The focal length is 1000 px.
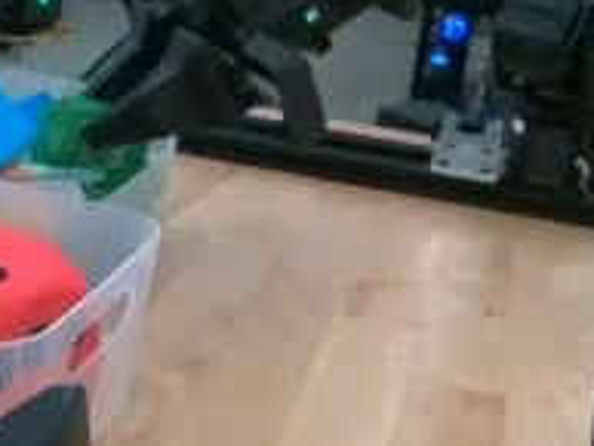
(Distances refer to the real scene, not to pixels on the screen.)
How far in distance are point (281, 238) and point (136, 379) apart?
0.209m

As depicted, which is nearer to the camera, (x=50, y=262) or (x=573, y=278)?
(x=50, y=262)

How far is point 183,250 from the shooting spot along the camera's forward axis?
62.8cm

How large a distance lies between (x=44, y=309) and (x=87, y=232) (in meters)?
0.093

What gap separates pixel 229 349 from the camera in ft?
1.692

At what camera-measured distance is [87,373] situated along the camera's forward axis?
392 mm

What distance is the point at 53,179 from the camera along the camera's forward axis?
533mm

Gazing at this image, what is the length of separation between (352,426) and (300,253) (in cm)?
19.8

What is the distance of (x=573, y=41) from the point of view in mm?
704

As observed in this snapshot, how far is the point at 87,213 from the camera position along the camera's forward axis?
45.5 centimetres

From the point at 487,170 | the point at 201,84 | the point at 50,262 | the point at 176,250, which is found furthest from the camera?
the point at 487,170

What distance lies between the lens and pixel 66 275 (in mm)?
382

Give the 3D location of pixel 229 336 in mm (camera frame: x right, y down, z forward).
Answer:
(-37, 61, 530)

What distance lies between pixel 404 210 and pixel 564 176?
127mm

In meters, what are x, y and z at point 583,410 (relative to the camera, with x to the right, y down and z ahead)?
(0.142, 0.094, 0.506)

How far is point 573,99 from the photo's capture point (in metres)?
0.738

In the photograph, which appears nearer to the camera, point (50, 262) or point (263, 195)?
point (50, 262)

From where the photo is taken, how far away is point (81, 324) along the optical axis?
36.7cm

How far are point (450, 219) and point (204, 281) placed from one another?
0.749 feet

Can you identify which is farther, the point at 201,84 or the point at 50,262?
the point at 201,84

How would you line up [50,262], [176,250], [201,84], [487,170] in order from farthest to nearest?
[487,170] → [176,250] → [201,84] → [50,262]

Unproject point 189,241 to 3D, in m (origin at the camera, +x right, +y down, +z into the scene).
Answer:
(-0.071, 0.012, 0.640)

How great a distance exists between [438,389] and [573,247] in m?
0.259
